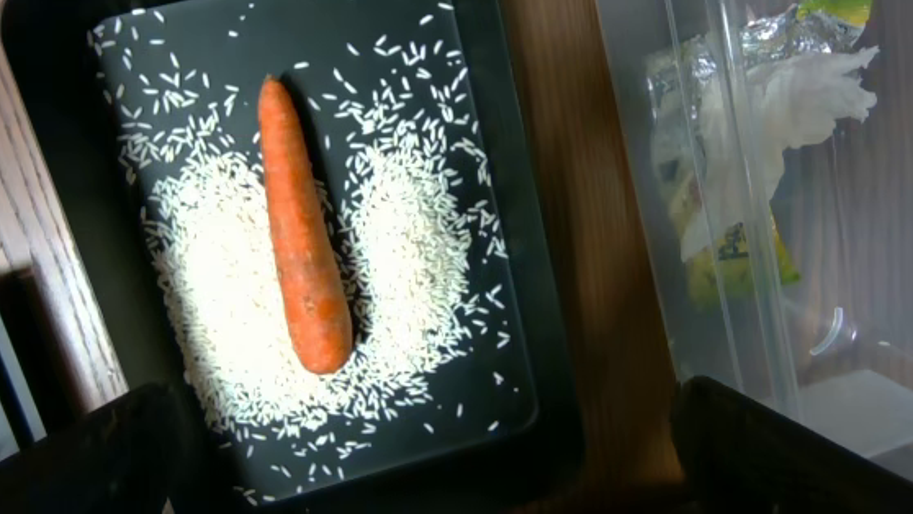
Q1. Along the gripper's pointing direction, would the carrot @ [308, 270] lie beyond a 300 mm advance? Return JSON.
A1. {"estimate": false}

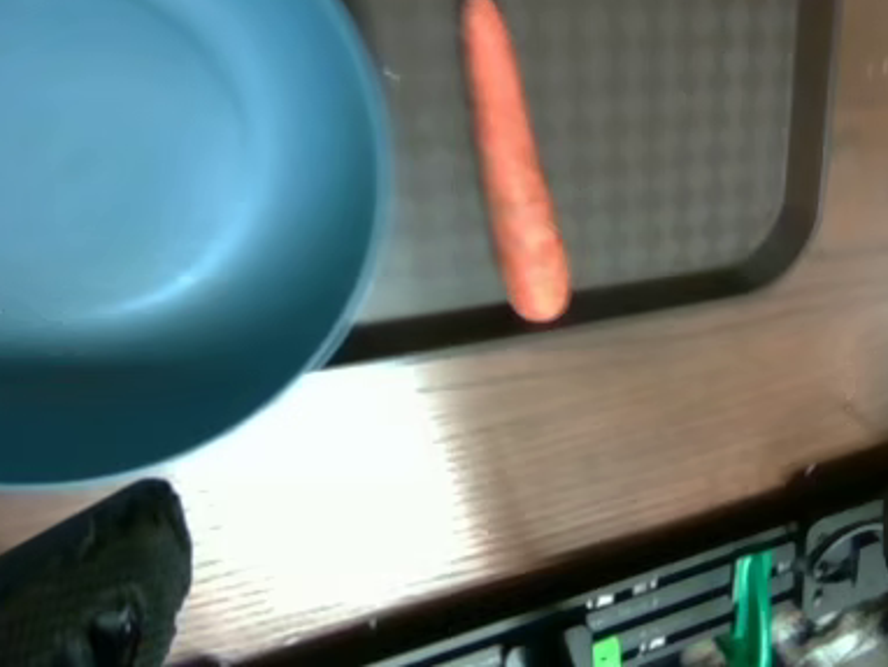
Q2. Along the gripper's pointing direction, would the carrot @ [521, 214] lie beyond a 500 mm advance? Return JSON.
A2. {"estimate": false}

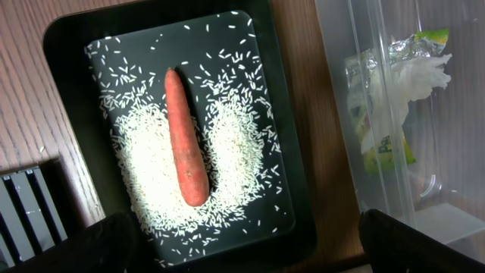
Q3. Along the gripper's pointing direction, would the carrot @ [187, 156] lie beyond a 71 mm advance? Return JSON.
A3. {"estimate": true}

